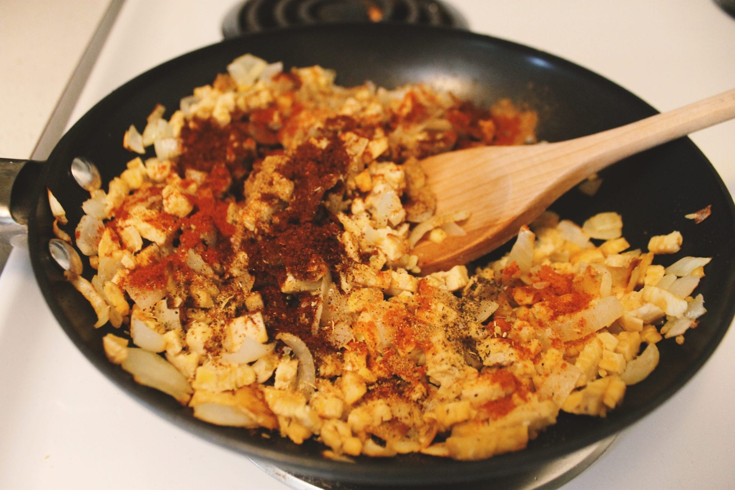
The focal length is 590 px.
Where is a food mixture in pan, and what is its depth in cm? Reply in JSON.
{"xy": [345, 284], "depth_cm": 24.5}
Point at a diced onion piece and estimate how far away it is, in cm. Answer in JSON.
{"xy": [157, 374], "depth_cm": 20.0}
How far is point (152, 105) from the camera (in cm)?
28.8
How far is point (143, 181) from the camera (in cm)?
27.1
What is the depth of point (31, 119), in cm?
32.2
